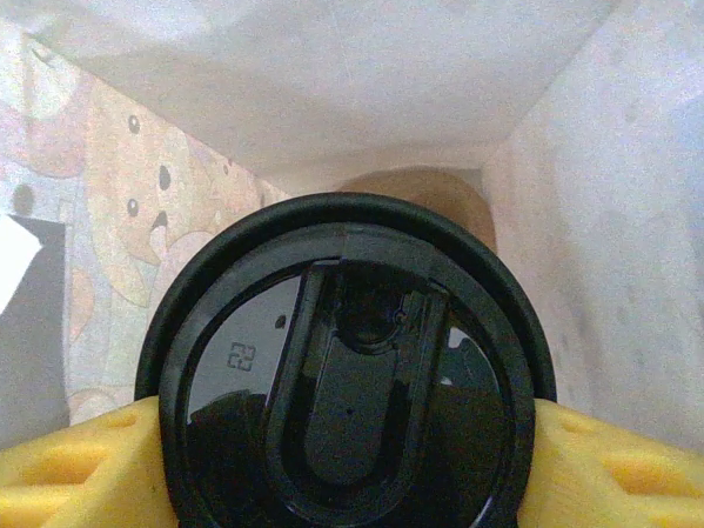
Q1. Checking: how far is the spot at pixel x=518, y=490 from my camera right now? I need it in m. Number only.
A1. 0.083

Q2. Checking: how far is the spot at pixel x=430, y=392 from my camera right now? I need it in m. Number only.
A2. 0.083

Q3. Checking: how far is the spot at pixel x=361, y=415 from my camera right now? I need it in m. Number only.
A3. 0.081

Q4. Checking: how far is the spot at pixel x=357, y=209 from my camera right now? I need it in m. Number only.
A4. 0.093

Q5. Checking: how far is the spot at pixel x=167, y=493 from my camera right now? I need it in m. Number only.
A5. 0.085

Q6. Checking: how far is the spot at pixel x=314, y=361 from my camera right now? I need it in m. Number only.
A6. 0.083

